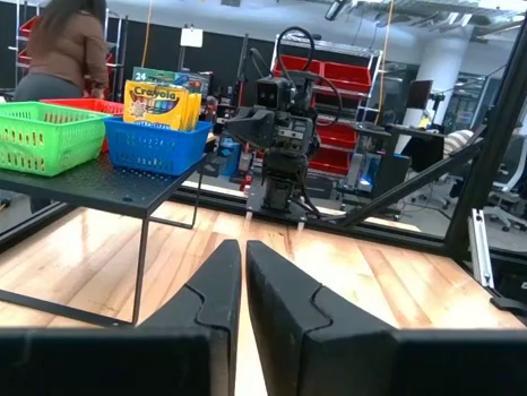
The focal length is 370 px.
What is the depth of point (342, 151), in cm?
401.0
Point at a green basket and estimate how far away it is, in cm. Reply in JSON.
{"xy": [35, 137], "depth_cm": 35.0}
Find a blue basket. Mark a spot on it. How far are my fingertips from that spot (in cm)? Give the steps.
Where the fingertips would meet: at (245, 259), depth ≈ 11.0 cm
Blue basket: at (152, 148), depth ≈ 43.5 cm
Forward = object depth − fingertip depth = 43.5 − 11.0 = 32.5 cm
Right of the fingertips ≈ -8.0 cm
Down from the fingertips ≈ -7.5 cm
Total distance = √(forward² + right² + down²) = √(32.5² + (-8.0)² + (-7.5)²) = 34.3 cm
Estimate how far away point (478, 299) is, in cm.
56.7
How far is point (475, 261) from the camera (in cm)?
65.4
